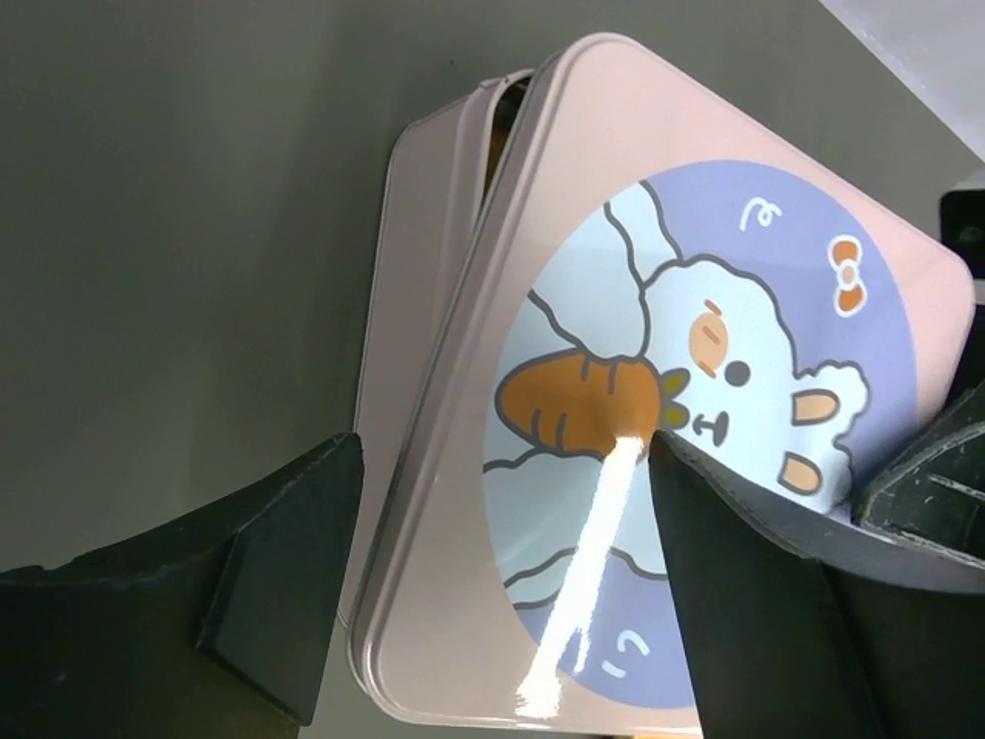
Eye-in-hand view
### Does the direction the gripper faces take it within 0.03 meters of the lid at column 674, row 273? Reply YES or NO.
NO

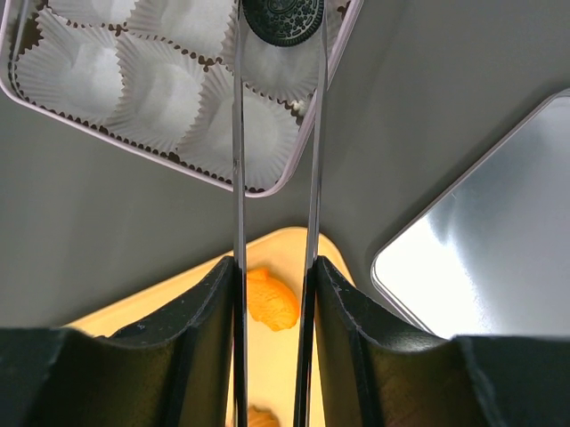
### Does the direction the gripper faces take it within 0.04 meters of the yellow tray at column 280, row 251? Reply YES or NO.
NO

